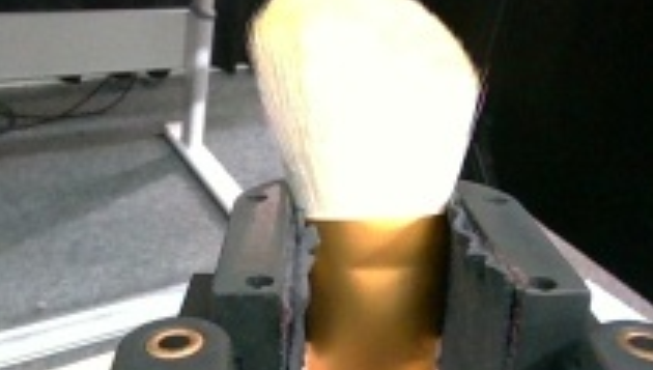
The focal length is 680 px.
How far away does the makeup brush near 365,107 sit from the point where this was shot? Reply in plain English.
The makeup brush near 365,107 has a depth from the camera of 8.5cm.
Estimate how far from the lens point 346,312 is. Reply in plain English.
From the viewpoint of this photo, point 346,312 is 9.2cm away.
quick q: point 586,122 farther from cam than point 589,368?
yes
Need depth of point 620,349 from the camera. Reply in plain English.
The depth of point 620,349 is 7.0cm.
